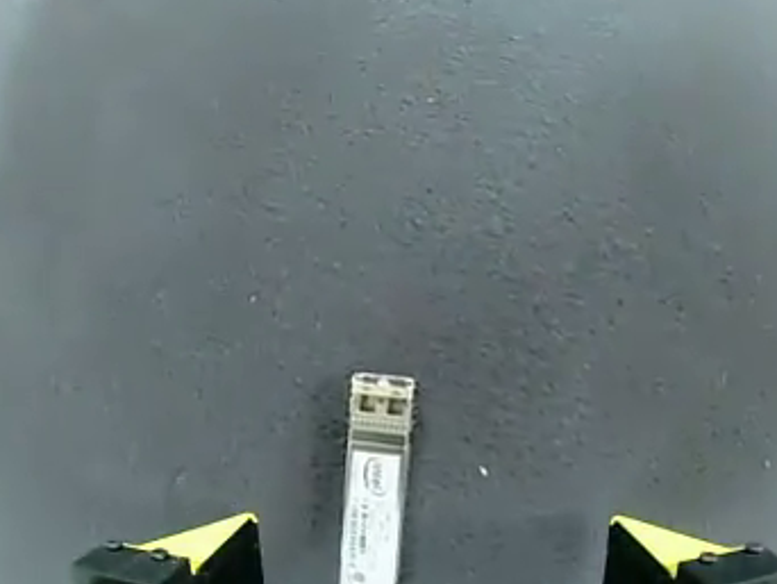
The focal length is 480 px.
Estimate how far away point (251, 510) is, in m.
0.110
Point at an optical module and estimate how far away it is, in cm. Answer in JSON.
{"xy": [376, 516], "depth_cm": 10.4}
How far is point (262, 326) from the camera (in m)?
0.112
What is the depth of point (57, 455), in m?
0.111
